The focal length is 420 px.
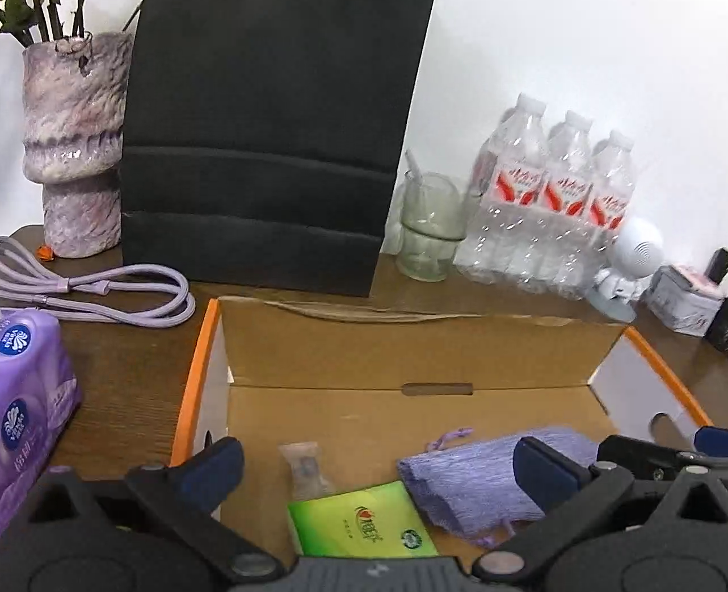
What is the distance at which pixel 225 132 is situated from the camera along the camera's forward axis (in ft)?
1.10

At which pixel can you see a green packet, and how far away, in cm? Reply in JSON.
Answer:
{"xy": [361, 521], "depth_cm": 19.0}

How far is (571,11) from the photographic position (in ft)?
1.20

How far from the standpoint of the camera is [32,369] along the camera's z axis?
18.1cm

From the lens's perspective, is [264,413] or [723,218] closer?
[264,413]

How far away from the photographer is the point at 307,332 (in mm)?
270

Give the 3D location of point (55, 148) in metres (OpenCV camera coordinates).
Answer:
(-0.300, -0.151, 0.315)

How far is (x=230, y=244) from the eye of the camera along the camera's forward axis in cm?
38.1

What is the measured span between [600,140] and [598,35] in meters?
0.14

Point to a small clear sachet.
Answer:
(304, 464)

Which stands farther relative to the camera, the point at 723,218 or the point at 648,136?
the point at 723,218

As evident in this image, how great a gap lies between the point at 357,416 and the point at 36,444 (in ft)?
0.70

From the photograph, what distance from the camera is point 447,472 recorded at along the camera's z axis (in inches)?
8.39

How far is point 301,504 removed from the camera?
19.3 cm

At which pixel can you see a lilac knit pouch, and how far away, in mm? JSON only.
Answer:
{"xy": [471, 484], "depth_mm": 202}

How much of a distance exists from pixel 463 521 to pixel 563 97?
1.522 ft

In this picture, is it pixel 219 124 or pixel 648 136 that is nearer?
pixel 219 124

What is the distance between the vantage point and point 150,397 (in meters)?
0.26

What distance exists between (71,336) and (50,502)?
0.28m

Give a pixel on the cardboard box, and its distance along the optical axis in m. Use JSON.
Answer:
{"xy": [410, 347], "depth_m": 0.289}

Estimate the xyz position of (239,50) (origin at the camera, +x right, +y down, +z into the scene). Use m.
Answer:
(-0.105, -0.208, 0.303)
